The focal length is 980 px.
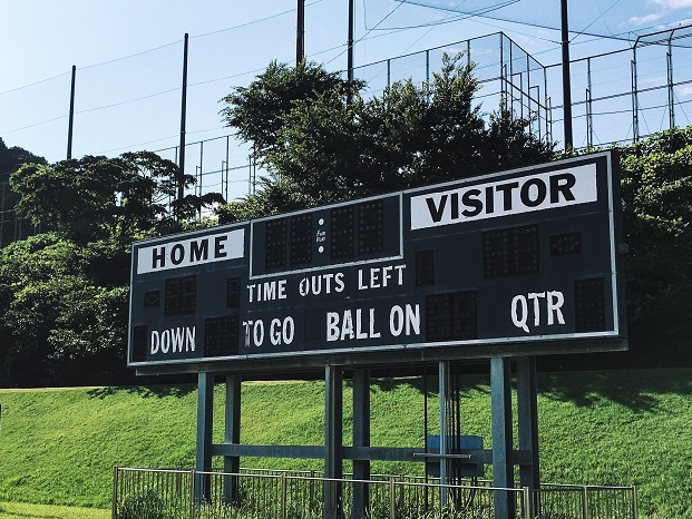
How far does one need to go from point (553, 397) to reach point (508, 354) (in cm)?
976

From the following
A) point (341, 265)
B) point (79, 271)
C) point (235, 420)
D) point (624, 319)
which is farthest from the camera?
point (79, 271)

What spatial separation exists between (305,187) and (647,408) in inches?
560

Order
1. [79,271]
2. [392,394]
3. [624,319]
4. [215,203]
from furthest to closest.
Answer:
[215,203] → [79,271] → [392,394] → [624,319]

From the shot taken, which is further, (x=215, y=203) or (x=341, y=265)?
(x=215, y=203)

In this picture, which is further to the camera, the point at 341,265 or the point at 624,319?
the point at 341,265

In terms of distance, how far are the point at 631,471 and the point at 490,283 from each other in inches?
293

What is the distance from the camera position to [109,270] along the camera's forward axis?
39.0m

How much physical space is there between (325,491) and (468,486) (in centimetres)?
278

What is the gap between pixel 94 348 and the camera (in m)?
34.7

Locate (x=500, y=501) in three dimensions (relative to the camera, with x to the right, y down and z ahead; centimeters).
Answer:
(206, 325, 1339)

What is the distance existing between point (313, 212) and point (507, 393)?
4.23 m

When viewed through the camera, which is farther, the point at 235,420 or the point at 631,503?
the point at 235,420

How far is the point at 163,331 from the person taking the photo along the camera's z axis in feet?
58.2

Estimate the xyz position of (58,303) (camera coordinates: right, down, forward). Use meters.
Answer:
(-11.76, 1.81, 39.08)

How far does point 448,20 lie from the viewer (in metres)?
37.5

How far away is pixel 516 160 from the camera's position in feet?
98.3

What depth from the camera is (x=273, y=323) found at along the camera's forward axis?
16.1 m

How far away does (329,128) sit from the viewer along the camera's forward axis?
103ft

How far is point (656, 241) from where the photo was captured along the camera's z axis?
27977 mm

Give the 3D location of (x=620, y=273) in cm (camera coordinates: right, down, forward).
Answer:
(343, 17, 1273)

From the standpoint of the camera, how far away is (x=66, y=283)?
39.5m

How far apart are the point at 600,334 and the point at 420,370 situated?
12217mm
